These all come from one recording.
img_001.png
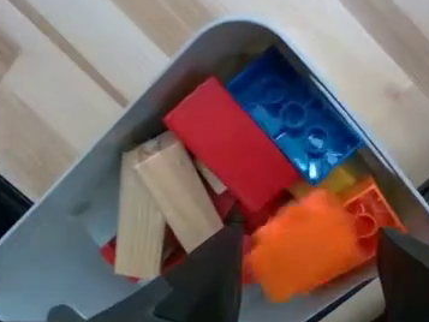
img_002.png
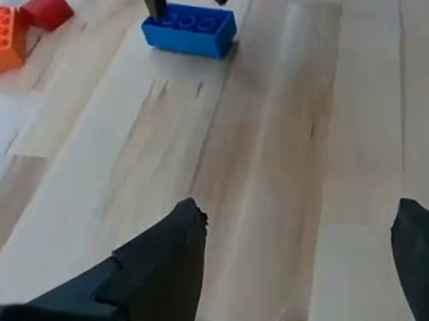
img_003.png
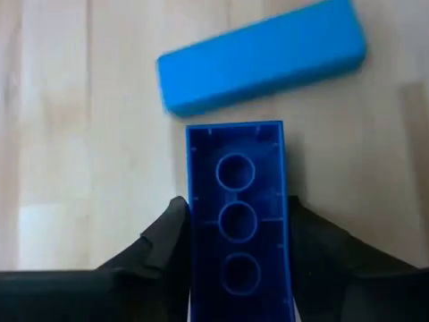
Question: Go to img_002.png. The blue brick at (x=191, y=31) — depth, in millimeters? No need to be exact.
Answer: Close to 306 mm.

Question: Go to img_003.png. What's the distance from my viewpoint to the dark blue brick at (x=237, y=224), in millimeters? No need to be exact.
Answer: The camera is 92 mm from the dark blue brick at (x=237, y=224).

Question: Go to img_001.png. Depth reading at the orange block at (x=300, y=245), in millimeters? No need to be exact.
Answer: Somewhere near 176 mm.

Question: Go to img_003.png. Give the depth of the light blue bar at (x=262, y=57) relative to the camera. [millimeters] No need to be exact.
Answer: Close to 101 mm.

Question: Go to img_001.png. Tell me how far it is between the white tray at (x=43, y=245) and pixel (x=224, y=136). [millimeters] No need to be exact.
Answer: About 129 mm, straight-line.

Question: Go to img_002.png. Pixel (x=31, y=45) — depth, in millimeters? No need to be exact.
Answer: Looks like 373 mm.

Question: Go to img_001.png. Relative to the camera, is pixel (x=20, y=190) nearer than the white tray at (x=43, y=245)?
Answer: no

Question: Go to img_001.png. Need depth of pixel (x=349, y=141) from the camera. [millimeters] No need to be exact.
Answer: 173 mm from the camera.

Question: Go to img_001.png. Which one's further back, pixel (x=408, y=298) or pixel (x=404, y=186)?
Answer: Pixel (x=404, y=186) lies farther out.

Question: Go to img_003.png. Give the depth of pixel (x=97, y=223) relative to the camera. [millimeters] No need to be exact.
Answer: It's 128 mm away.

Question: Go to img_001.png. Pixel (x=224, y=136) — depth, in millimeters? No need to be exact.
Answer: Approximately 175 mm.

